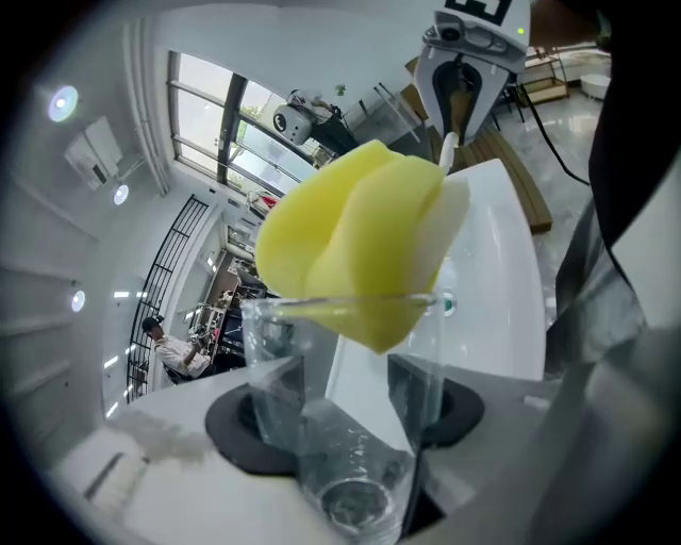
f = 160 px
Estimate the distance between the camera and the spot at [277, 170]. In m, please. ~3.15 m
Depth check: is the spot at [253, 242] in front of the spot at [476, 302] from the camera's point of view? no
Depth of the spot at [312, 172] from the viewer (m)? ~3.15 m
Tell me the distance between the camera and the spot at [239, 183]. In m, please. ~3.64 m
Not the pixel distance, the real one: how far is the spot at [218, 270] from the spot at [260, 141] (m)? ~4.98 m
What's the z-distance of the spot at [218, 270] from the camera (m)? ~5.33 m
